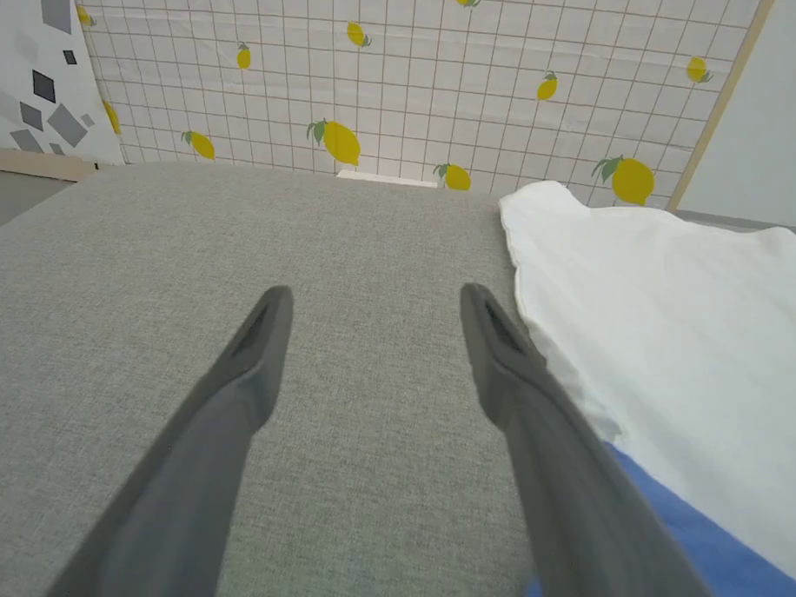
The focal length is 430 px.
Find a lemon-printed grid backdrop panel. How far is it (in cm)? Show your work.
Position in the image: (413, 59)
Edge pixels: (101, 89), (719, 89)
Apparent size = 719 − 101 = 618 px
Actual size ≈ 125.7 cm
Depth = focal length × actual size / apparent size = 430 × 125.7 / 618 = 87.5 cm
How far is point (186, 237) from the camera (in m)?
0.331
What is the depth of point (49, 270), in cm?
30.0
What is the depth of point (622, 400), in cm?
20.6
